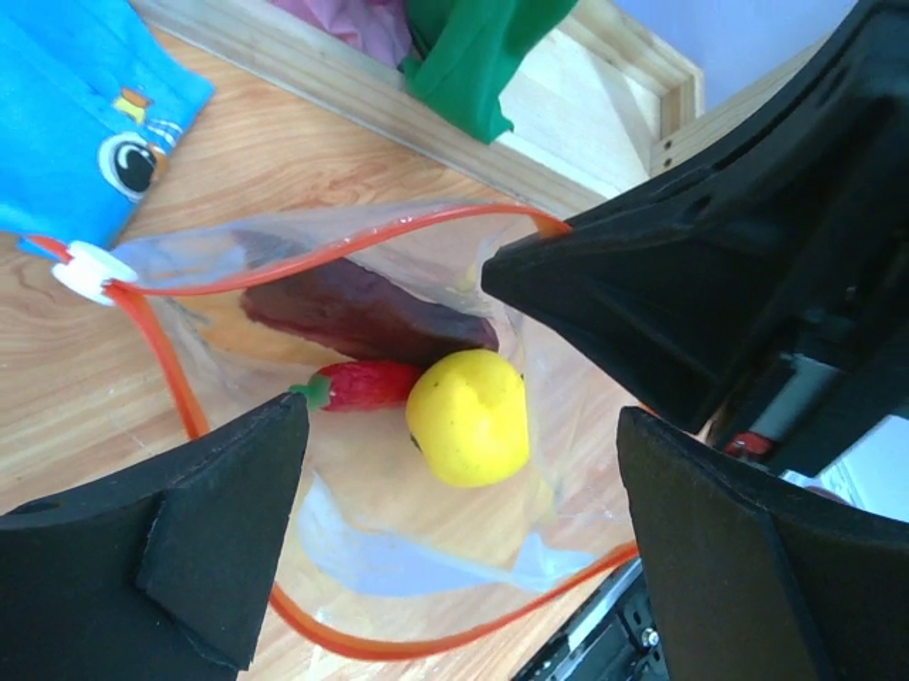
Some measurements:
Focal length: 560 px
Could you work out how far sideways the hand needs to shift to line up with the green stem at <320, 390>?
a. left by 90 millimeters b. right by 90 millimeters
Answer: a
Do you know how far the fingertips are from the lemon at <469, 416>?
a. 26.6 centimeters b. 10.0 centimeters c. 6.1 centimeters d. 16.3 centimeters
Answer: d
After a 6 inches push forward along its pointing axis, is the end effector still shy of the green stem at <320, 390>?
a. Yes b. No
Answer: b
